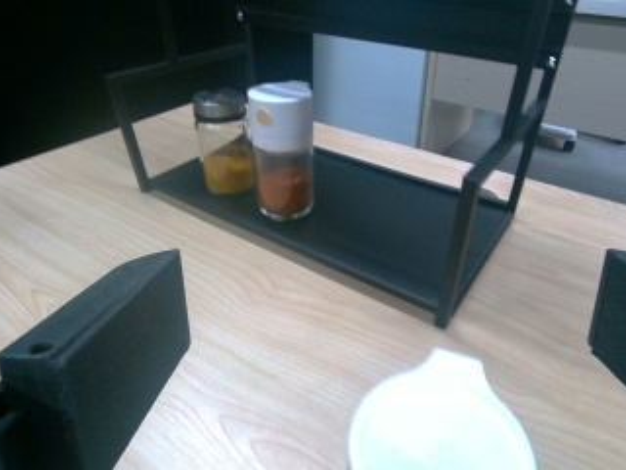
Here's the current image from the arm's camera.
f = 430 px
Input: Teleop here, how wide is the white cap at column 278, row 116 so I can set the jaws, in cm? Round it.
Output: I'd say 6 cm.
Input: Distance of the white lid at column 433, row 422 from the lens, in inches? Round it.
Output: Close to 6 in.
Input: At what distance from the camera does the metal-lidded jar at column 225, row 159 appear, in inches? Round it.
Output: About 19 in from the camera.
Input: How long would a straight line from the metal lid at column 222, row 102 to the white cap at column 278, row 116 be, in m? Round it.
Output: Roughly 0.10 m.
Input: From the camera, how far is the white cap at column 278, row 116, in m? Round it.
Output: I'd estimate 0.39 m.
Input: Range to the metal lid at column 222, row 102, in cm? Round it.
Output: The camera is 46 cm from the metal lid at column 222, row 102.
